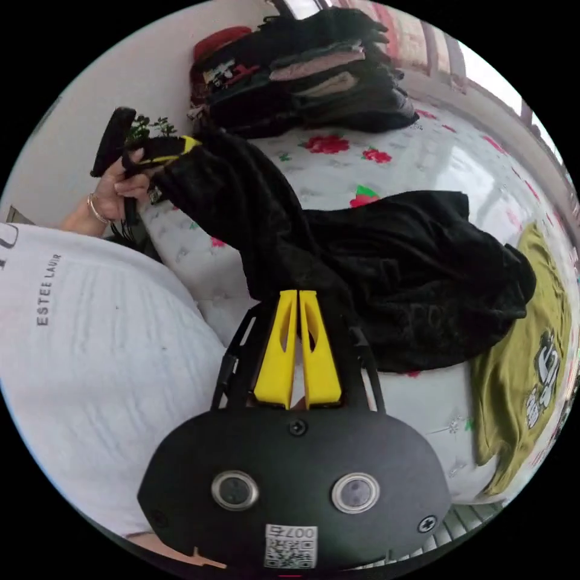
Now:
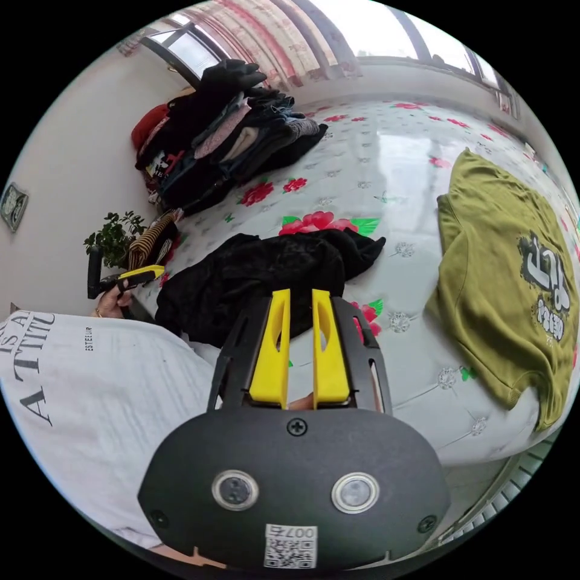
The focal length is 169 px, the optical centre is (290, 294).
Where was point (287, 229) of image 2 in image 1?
[360, 201]
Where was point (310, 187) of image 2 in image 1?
[394, 168]
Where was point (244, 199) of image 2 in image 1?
[309, 144]
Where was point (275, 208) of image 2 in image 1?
[348, 169]
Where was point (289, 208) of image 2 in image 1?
[366, 177]
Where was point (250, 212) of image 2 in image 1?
[315, 160]
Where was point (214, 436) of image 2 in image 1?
on the gripper
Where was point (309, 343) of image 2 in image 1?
hidden
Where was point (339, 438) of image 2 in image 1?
on the gripper
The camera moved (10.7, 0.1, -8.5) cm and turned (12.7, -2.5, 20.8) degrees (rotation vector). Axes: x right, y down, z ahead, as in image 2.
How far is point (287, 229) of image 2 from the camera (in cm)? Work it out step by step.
In image 1: (360, 201)
Lens distortion: too large to triangulate
Depth by eye ~ 43.3 cm
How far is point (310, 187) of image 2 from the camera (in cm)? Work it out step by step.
In image 1: (394, 168)
Lens distortion: too large to triangulate
Depth by eye ~ 47.0 cm
